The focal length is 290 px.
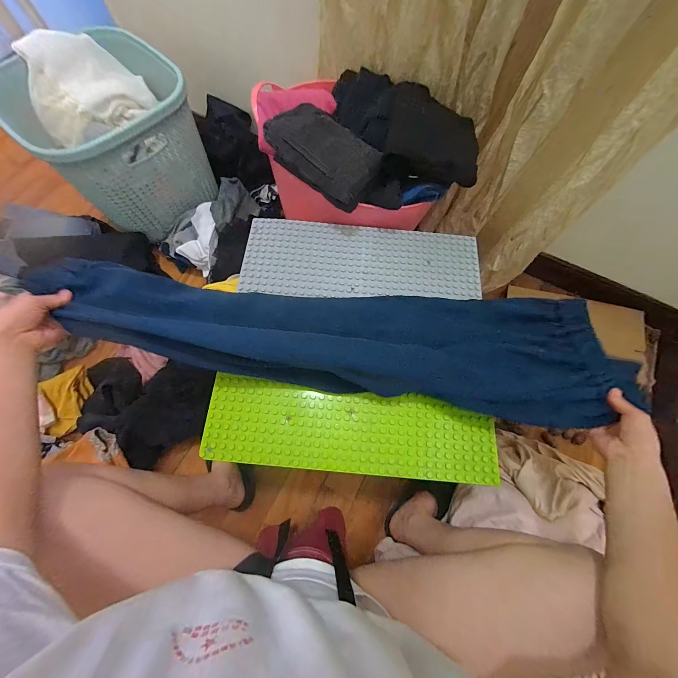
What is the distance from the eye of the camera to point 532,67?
46.8 cm

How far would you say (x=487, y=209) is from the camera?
691 mm

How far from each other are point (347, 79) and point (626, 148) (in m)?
0.575

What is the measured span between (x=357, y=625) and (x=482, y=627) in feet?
0.638

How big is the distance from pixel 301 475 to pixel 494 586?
473 mm

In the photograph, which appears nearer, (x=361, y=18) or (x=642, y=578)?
(x=642, y=578)

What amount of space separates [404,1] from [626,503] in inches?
35.28

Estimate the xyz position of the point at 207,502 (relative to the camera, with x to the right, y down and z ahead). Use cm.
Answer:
(-26.2, 32.5, 56.6)

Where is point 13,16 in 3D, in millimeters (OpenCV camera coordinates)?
(-1225, -1214, 1075)

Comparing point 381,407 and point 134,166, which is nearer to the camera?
point 381,407

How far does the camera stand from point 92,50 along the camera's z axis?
73.9cm

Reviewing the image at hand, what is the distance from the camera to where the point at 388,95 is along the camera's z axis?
609 mm

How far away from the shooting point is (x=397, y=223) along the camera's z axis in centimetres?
83.8

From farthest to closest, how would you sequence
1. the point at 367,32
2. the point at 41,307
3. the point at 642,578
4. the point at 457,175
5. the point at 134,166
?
1. the point at 134,166
2. the point at 367,32
3. the point at 457,175
4. the point at 41,307
5. the point at 642,578

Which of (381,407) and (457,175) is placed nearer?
(381,407)

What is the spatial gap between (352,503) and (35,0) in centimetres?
205.8

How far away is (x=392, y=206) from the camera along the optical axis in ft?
1.934

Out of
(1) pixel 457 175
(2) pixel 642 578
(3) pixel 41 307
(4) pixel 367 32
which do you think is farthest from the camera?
(4) pixel 367 32

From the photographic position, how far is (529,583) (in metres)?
0.366

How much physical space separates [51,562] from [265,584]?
237 millimetres

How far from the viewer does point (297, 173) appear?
1.916 ft

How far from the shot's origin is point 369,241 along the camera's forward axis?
0.630m

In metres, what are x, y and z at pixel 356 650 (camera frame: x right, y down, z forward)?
(0.017, 0.303, 0.277)
